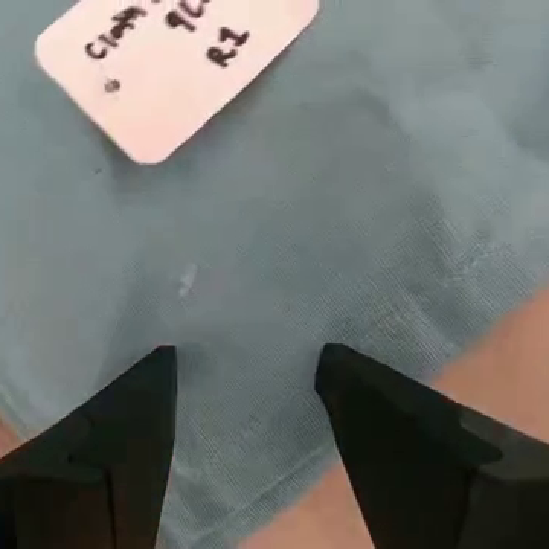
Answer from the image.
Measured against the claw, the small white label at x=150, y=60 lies left.
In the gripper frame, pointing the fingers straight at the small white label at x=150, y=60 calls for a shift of 2 cm to the left and 6 cm up.
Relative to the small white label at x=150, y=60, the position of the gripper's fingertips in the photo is lower.
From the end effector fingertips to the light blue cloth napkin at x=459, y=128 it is 6 cm.
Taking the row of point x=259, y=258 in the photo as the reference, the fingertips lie below it.
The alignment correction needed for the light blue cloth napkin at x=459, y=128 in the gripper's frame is 4 cm to the right and 5 cm up.
